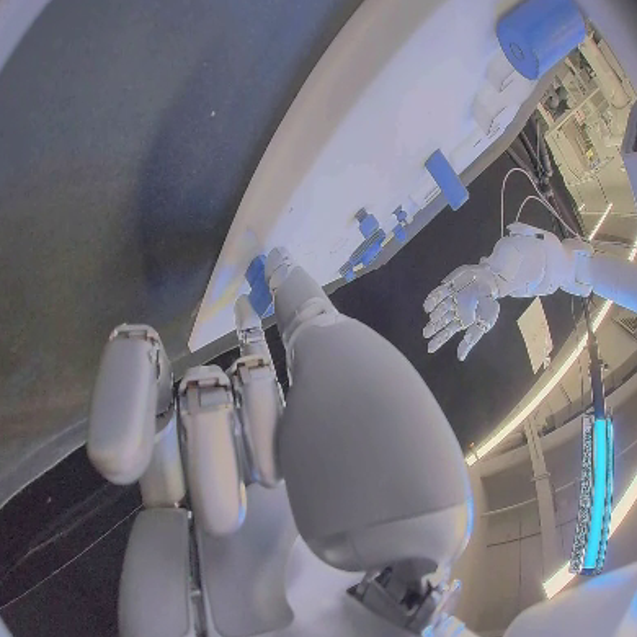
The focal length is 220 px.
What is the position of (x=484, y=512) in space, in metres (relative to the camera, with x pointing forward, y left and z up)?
(1.693, -1.923, -1.702)

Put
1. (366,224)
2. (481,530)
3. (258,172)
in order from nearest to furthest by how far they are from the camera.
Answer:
1. (258,172)
2. (366,224)
3. (481,530)

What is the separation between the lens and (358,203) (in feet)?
0.446

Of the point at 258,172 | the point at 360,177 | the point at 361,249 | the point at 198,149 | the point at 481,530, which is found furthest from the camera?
the point at 481,530

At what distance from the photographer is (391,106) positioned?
0.223 ft

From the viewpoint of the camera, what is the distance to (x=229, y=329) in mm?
199

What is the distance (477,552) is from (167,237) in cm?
295.6

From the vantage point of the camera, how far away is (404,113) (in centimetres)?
7.6

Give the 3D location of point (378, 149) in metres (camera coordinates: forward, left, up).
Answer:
(0.091, -0.028, 0.063)

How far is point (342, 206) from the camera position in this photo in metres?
0.124

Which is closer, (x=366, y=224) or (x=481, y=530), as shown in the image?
(x=366, y=224)

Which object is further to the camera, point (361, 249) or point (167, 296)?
point (361, 249)

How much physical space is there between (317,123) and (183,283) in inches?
3.45

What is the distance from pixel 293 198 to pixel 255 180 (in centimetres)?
1.7

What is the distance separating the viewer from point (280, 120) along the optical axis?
69mm

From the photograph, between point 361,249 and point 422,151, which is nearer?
point 422,151

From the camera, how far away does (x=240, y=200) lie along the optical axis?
89 mm

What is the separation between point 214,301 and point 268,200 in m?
0.072

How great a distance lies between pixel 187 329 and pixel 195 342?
0.020 m

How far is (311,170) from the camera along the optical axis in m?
0.075

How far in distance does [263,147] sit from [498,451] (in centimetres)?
325.1

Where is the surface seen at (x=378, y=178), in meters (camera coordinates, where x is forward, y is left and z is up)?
(0.121, -0.036, 0.068)

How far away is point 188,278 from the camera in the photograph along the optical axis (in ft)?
0.336
